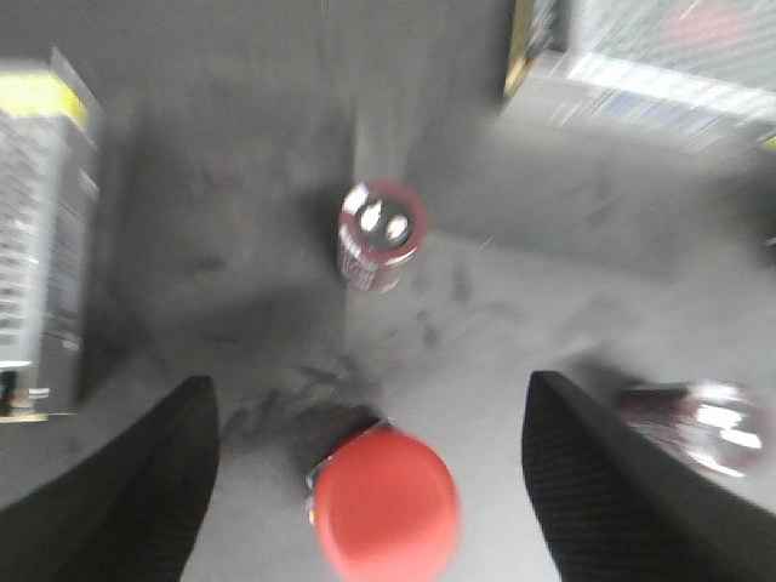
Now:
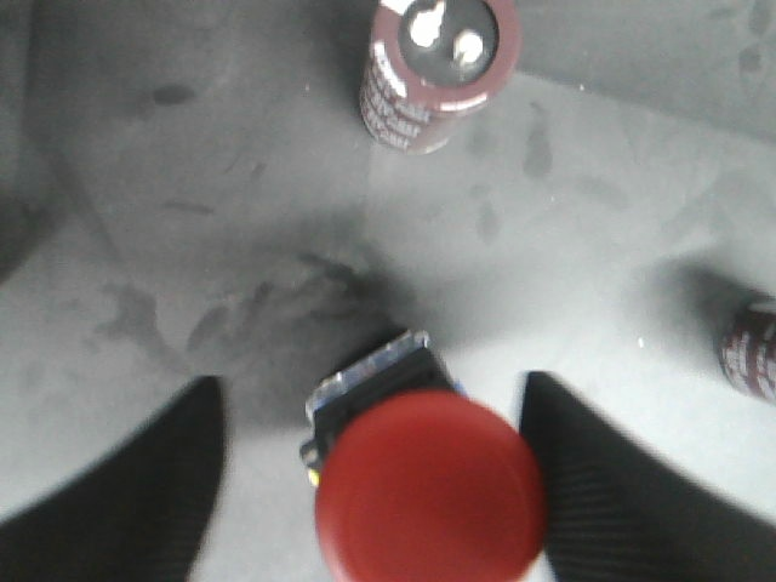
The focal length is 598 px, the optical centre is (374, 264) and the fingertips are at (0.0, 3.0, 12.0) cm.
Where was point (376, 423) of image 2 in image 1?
[348, 457]
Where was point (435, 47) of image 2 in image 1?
[376, 229]
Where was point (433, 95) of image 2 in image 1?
[377, 256]
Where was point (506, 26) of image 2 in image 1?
[417, 213]
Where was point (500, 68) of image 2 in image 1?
[416, 237]
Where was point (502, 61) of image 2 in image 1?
[417, 233]
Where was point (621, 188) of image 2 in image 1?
[521, 309]
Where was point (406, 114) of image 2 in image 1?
[363, 268]
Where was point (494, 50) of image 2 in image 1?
[411, 228]
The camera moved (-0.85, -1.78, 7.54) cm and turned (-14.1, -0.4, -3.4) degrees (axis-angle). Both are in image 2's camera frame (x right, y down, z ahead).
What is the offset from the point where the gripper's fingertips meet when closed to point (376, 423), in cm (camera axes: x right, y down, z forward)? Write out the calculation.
In image 1: (348, 457)
Lens distortion: small
With the camera's turn undone = (348, 457) rotated by (14.1, 0.4, 3.4) degrees = (347, 302)
Shift in y = 302 − 423 = -121 px
Pixels from centre = 302 − 264 = 38 px
Depth = (focal length × move down − pixels from centre × move ahead) / shift = (598 × (-1.78) − 38 × 7.54) / (-121) = (-1064.44 − 286.52) / (-121) = -1350.96 / (-121) = 11.2 cm
Right of the camera = (x − centre x) × depth / focal length = (376 − 374) × 11.2 / 598 = 0.0 cm
Down from the camera = (y − centre y) × depth / focal length = (423 − 264) × 11.2 / 598 = 3.0 cm
Offset = (right, down, depth) − fingertips = (0.0, 3.0, 11.2) − (0.0, 3.0, 12.0) = (0.0, 0.0, -0.8) cm
Would the fingertips close on that exact spot? yes
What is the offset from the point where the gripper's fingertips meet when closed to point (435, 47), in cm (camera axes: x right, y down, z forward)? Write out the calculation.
In image 1: (376, 229)
Lens distortion: small
With the camera's turn undone = (376, 229) rotated by (14.1, 0.4, 3.4) degrees = (387, 76)
Shift in x = 387 − 435 = -48 px
Pixels from centre = 387 − 374 = 13 px
Depth = (focal length × move right − pixels from centre × move ahead) / shift = (598 × (-0.85) − 13 × 7.54) / (-48) = (-508.3 − 98.02) / (-48) = -606.32 / (-48) = 12.6 cm
Right of the camera = (x − centre x) × depth / focal length = (435 − 374) × 12.6 / 598 = 1.3 cm
Down from the camera = (y − centre y) × depth / focal length = (47 − 264) × 12.6 / 598 = -4.6 cm
Offset = (right, down, depth) − fingertips = (1.3, -4.6, 12.6) − (0.0, 3.0, 12.0) = (1.3, -7.6, 0.6) cm
Would the fingertips close on that exact spot? no
